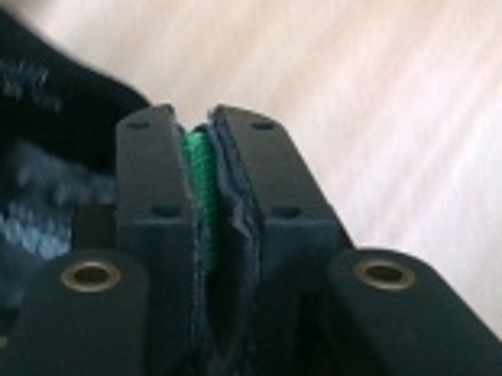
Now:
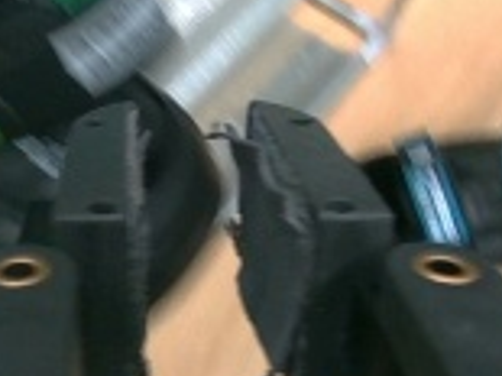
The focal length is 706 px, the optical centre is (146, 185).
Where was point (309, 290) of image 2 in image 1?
on the gripper
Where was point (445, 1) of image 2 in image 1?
out of view
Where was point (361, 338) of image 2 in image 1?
on the gripper
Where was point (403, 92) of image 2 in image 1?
out of view
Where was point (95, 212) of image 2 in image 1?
on the gripper
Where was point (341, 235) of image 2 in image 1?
on the gripper
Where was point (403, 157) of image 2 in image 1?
out of view
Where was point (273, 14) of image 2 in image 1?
out of view
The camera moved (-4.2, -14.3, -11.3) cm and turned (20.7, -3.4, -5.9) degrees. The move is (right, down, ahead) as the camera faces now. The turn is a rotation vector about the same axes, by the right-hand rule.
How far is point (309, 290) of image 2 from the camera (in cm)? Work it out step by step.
Same point in image 1: it moves with the camera, so can't triangulate
Depth ≈ 8.6 cm
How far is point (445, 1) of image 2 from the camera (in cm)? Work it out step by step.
Same point in image 1: out of view, so can't triangulate
Depth ≈ 48.7 cm
